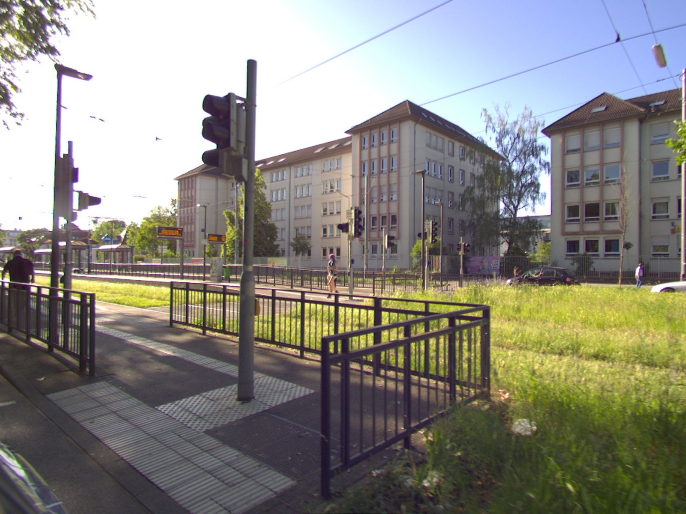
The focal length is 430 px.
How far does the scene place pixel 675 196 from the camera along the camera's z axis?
35081mm

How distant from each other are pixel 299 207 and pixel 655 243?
155ft

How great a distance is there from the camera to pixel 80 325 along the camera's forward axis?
9.25 metres

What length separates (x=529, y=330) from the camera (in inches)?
334

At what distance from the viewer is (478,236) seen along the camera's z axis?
160ft

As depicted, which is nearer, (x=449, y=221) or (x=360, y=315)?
(x=360, y=315)

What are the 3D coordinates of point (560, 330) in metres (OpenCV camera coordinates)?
(4.23, 1.39, 8.19)

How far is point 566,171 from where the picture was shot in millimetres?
40292

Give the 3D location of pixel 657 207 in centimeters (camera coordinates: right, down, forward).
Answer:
(3077, -467, 4078)

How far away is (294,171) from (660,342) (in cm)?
6610

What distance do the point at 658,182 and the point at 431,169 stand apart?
22581mm

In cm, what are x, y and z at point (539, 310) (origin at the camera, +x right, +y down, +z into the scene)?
(515, 137, 1102)

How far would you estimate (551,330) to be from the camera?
7813 millimetres

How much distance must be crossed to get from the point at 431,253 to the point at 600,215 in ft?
50.7

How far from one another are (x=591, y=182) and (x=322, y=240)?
1421 inches

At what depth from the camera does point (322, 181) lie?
213 feet

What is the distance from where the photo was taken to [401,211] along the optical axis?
4751 cm

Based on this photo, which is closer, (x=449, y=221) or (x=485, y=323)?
(x=485, y=323)

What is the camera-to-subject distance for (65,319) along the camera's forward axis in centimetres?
973

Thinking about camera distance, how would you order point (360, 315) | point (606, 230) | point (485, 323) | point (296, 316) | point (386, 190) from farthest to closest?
point (386, 190), point (606, 230), point (296, 316), point (360, 315), point (485, 323)

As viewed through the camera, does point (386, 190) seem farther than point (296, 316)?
Yes

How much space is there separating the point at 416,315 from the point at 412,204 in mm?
39369

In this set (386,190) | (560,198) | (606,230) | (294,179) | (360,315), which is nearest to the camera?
(360,315)
